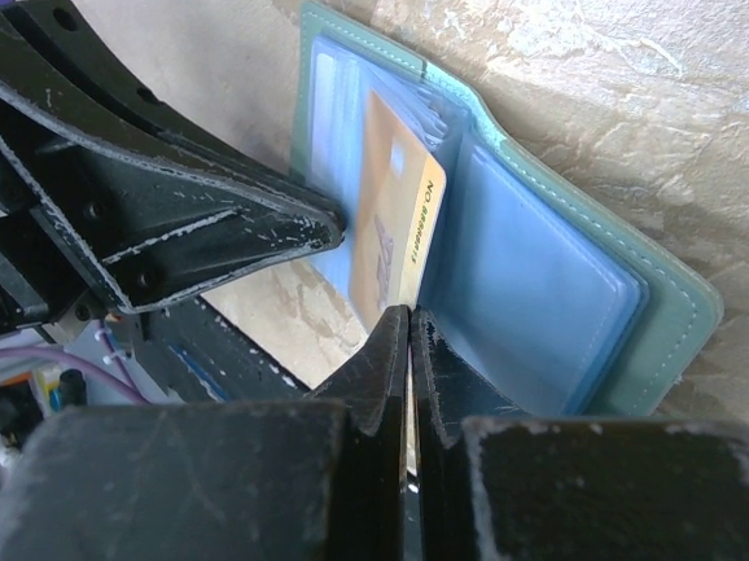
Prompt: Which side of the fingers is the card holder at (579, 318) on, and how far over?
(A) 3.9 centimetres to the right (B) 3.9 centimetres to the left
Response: A

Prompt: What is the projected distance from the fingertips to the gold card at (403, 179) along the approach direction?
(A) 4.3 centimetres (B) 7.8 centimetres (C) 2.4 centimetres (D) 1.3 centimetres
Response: C

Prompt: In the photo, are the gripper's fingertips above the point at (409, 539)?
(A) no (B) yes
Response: B

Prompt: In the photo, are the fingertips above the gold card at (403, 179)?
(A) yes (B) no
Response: B

